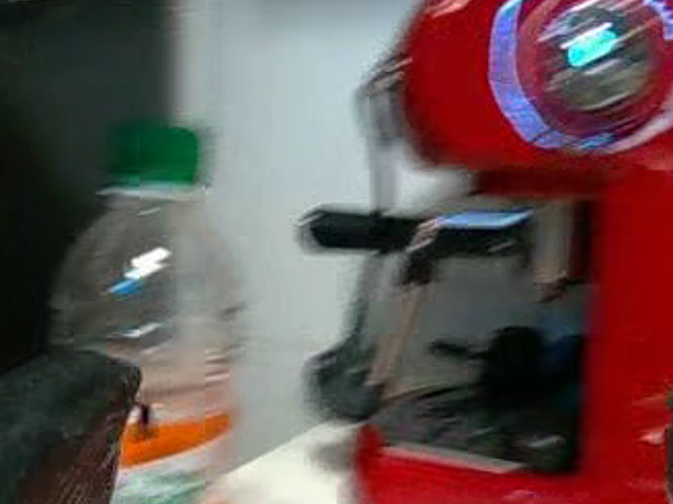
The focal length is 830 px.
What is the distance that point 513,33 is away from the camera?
14.41 inches

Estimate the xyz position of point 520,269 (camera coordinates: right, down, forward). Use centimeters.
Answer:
(9.8, 1.0, 44.3)

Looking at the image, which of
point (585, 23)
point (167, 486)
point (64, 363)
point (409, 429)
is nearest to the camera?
point (64, 363)

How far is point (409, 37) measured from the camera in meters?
0.398

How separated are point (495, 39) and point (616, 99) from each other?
59 mm

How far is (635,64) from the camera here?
0.344 m

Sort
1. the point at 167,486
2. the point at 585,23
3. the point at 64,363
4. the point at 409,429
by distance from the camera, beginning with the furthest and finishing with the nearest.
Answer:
the point at 409,429 > the point at 585,23 > the point at 167,486 > the point at 64,363

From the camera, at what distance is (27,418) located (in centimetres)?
7.3

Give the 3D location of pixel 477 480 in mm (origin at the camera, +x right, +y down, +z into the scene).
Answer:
(67, 110, 388)

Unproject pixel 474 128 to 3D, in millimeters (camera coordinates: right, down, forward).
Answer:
(62, -55, 377)

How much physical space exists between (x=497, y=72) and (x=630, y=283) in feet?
0.357

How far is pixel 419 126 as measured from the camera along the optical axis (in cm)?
39.8

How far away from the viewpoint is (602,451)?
1.179ft

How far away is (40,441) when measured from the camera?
7.1 cm

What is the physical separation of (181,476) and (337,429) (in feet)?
1.091

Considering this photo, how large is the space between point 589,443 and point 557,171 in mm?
122

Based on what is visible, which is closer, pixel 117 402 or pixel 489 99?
pixel 117 402

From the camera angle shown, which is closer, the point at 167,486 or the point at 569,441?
the point at 167,486

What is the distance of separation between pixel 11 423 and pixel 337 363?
39.6 centimetres

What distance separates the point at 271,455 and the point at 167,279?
0.295m

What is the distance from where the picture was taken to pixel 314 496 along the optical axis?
0.448 m

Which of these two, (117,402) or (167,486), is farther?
(167,486)

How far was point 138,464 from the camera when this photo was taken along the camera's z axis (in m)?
0.238
